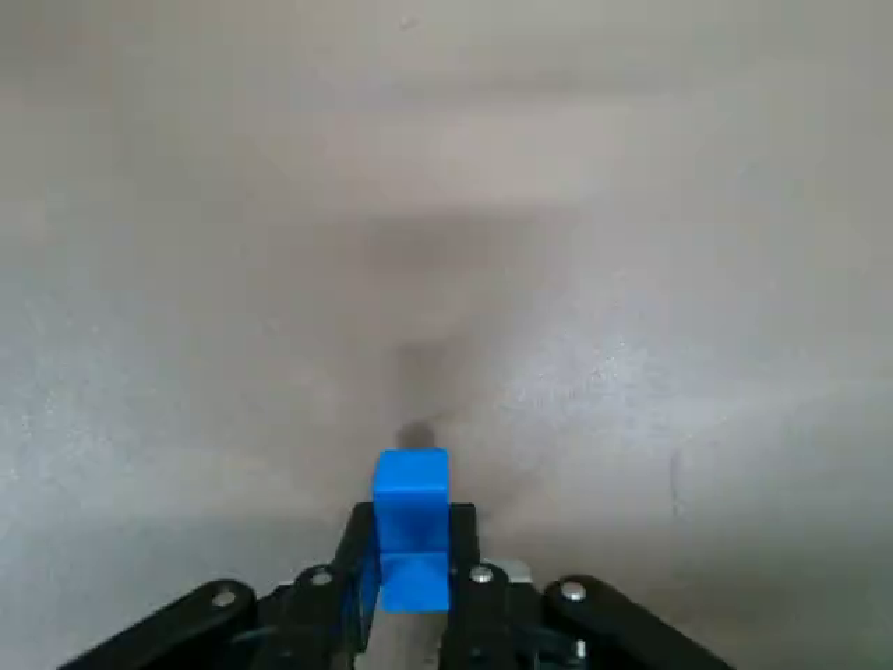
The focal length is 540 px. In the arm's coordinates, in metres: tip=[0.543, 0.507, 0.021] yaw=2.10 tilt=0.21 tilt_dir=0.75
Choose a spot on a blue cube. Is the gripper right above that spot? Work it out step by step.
Blue cube: at (412, 489)
Spot straight below the gripper: (418, 526)
Offset right in the image ≈ -0.001 m
Offset up in the image ≈ 0.024 m
Image right, in the arm's axes = (cos(yaw), sin(yaw)) = (cos(2.10), sin(2.10)) = (-0.505, 0.863)
Image up, in the arm's axes = (-sin(yaw), cos(yaw)) = (-0.863, -0.505)
Move = offset right × image right + offset up × image up = -0.001 × (-0.505, 0.863) + 0.024 × (-0.863, -0.505) = (-0.020, -0.013) m
Target = tip + move = (0.543, 0.507) + (-0.020, -0.013) = (0.523, 0.494) m
Length of the move = √((-0.020)² + (-0.013)²) = 0.024 m
Lined up (within 0.02 m)? 0.024 ≥ 0.02, so no
